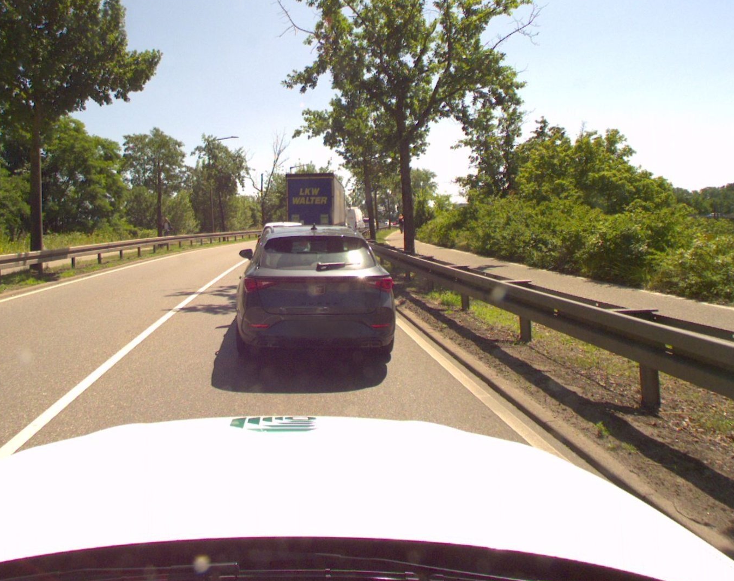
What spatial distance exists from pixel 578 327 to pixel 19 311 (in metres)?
8.40

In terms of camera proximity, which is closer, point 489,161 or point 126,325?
point 126,325

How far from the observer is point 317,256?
5.19m

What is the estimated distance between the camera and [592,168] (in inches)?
755

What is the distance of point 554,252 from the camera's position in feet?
43.6

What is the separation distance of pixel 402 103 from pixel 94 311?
10.8m

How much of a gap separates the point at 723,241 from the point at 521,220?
7391mm

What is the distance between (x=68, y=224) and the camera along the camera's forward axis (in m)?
36.7

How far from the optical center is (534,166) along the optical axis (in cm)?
2034

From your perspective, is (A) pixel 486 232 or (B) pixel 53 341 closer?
(B) pixel 53 341

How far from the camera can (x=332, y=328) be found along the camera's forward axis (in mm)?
5186

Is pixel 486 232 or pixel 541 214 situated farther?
pixel 486 232

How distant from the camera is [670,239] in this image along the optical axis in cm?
1267

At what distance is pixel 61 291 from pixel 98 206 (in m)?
31.9

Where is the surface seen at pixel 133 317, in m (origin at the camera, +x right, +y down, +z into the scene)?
(-3.71, 0.45, 7.98)

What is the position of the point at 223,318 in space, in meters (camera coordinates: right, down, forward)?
(-2.26, 0.44, 8.04)

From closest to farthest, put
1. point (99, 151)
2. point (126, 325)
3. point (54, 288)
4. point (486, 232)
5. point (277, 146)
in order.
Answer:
point (126, 325) < point (54, 288) < point (486, 232) < point (99, 151) < point (277, 146)

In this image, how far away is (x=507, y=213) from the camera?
17217 mm

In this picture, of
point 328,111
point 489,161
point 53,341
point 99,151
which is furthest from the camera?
point 99,151

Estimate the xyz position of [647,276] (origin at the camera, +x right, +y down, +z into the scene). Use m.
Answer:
(4.78, -0.33, 10.48)

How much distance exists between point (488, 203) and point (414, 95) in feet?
29.3

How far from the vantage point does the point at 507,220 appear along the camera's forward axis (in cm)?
1713

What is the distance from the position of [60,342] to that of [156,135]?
59.3 metres
